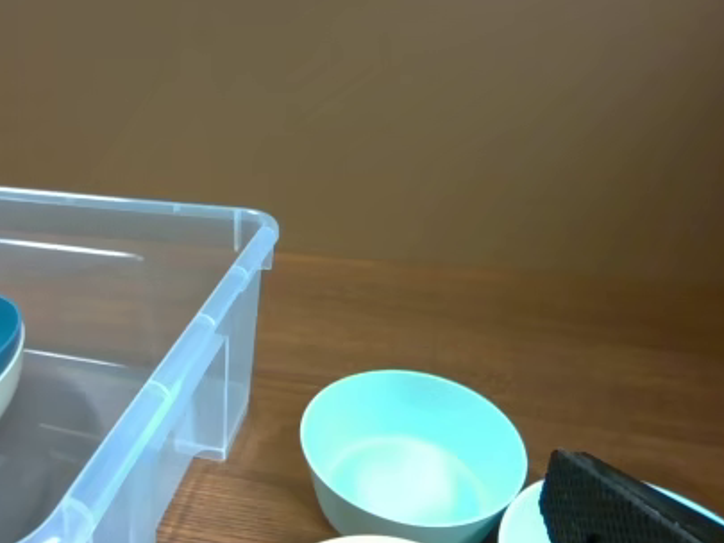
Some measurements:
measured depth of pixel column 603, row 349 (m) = 0.51
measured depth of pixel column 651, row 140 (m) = 0.58
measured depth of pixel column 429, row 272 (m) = 0.62
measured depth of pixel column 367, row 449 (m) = 0.37
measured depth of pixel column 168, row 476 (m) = 0.30
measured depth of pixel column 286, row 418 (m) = 0.39
